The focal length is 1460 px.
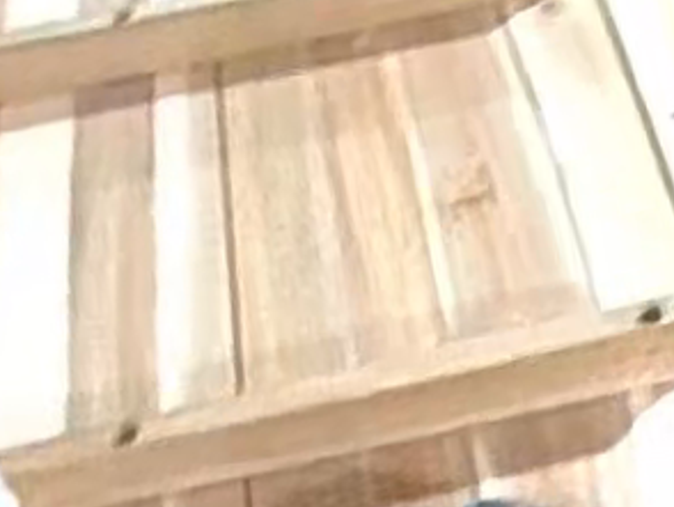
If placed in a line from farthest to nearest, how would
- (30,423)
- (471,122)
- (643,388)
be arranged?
(471,122), (30,423), (643,388)

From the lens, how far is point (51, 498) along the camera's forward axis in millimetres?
705

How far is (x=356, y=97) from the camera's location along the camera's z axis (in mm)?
860

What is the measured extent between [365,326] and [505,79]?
189 mm

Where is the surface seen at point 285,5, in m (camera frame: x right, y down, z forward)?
(-0.031, -0.152, 0.902)

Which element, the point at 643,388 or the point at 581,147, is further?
the point at 581,147

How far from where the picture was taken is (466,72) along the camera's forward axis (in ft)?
2.81

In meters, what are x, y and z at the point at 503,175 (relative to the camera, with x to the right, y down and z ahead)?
(0.091, -0.043, 0.795)

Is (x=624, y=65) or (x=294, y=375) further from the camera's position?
(x=624, y=65)

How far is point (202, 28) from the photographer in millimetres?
921

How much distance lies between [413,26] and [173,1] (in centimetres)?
16.4

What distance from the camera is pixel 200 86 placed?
0.91 m

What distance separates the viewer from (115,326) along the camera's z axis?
0.79 m

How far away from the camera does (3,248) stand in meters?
0.84

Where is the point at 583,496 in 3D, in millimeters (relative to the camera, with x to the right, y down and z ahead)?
(112, 110, 655)

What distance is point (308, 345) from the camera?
0.75 m

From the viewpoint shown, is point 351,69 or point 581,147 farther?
point 351,69

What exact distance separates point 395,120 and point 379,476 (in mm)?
245

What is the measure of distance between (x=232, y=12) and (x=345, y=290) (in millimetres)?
235

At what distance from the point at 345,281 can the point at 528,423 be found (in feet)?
0.47

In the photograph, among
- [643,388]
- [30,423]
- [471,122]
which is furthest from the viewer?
[471,122]

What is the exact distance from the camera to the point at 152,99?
35.74 inches

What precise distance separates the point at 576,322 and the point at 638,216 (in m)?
0.08
